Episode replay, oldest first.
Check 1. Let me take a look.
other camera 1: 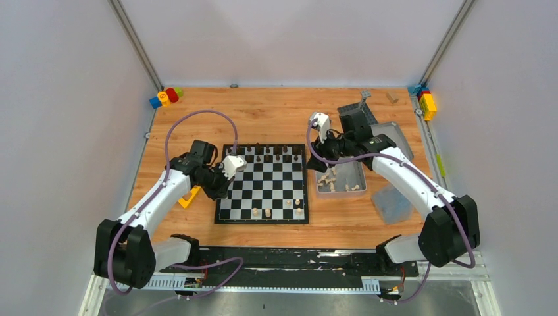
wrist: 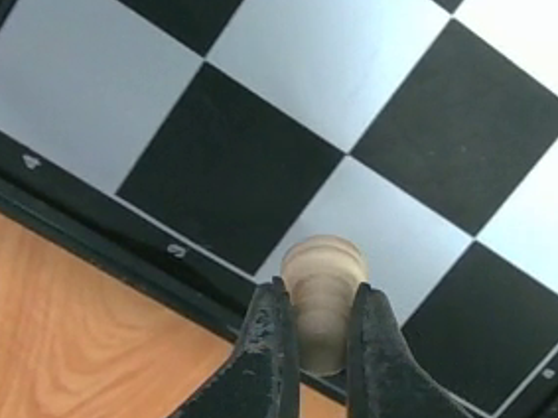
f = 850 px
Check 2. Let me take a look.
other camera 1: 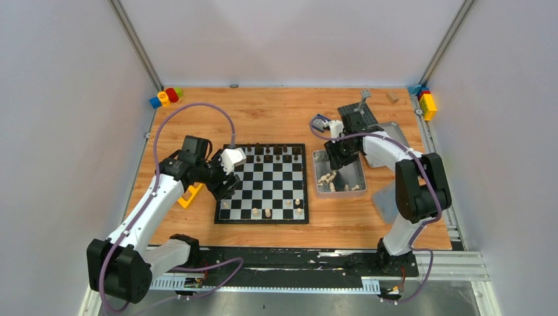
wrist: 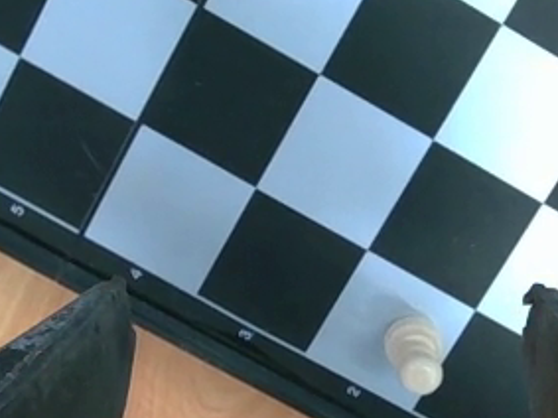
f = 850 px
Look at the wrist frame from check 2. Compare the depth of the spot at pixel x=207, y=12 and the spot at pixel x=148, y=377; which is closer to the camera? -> spot at pixel x=207, y=12
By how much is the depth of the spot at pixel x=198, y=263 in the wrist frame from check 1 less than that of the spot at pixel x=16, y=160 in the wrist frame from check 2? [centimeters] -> 5.1
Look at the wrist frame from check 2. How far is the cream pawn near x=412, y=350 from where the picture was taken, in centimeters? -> 22.6
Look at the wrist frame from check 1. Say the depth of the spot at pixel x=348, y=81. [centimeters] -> 17.4
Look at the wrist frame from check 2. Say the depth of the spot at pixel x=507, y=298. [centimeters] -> 23.8
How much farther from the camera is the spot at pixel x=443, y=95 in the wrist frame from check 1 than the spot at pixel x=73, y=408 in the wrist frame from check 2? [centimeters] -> 6.0
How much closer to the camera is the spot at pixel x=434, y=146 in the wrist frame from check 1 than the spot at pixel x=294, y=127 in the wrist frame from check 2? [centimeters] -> 5.3
